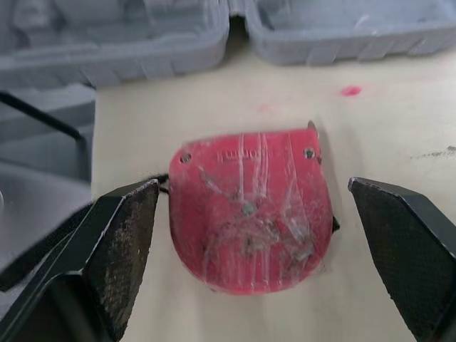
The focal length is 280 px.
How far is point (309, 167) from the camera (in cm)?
10.0
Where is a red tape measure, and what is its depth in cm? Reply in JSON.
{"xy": [250, 227], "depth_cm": 9.2}
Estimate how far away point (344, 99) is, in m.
0.13
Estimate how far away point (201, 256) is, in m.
0.09
